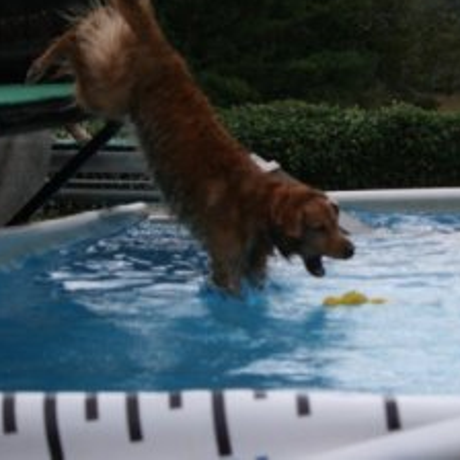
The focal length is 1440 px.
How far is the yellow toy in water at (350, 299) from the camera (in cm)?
748.0
